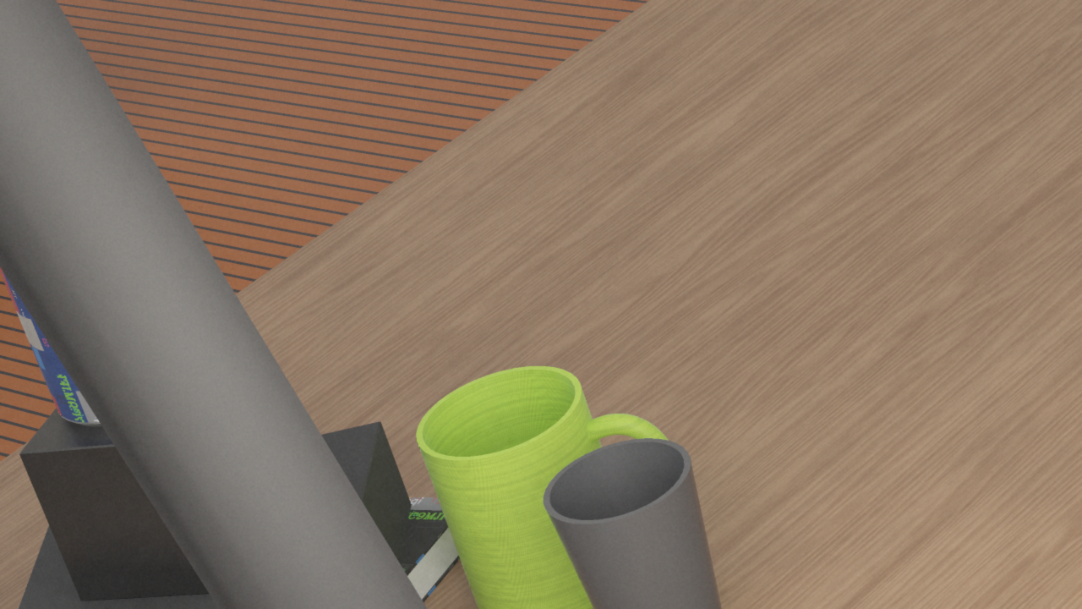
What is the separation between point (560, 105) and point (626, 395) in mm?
387

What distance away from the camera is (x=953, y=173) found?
212.4 cm

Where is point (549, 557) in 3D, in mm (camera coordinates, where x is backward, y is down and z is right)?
(-1824, 118, 4)

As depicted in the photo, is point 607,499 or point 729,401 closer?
point 607,499

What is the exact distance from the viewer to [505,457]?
1799 mm

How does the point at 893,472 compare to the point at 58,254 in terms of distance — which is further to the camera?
the point at 893,472

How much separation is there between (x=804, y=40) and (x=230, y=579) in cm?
94.3

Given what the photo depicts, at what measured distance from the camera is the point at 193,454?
1.45 m

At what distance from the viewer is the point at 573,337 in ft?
6.86

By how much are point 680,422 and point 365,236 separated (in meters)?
0.37

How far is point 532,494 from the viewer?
5.934 ft

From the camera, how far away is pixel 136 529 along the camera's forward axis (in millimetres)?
1808

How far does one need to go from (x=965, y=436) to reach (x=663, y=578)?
0.23 m

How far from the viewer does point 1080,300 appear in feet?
6.42

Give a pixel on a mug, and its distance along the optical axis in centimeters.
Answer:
(508, 476), 180.3 centimeters

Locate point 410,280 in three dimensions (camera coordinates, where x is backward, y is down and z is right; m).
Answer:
(-2.211, -0.014, -0.074)

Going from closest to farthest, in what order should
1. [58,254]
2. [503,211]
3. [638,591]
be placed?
[58,254], [638,591], [503,211]

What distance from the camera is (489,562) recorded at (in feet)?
6.01
